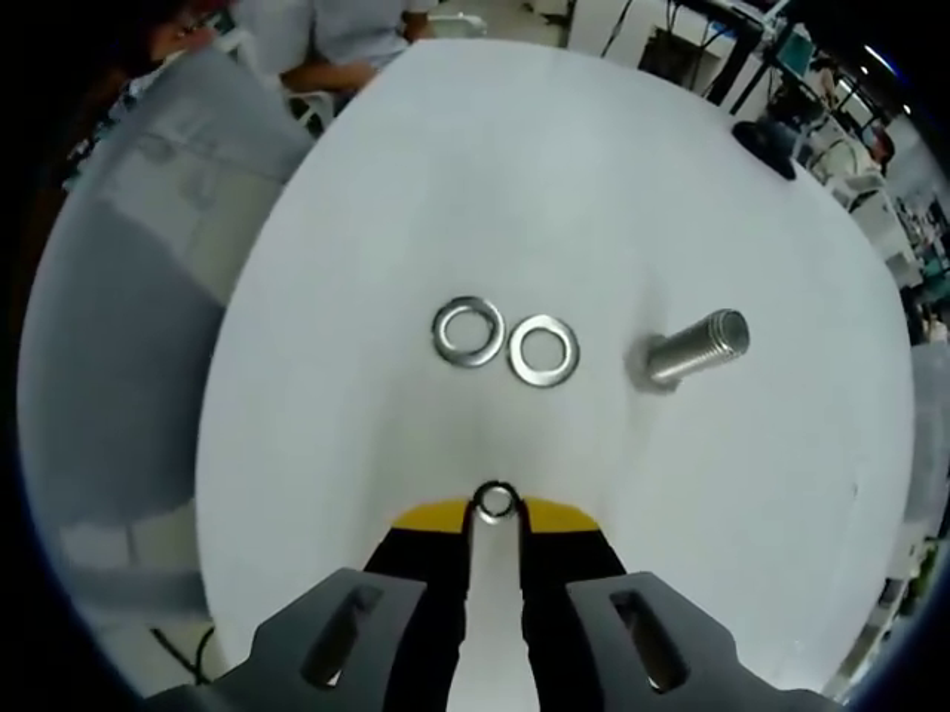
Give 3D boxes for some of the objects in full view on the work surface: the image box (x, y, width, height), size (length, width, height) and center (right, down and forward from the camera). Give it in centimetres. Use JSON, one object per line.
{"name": "silver metal bolt", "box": [646, 310, 104, 80], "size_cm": [2.0, 2.0, 6.6], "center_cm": [8.7, 0.1, 11.2]}

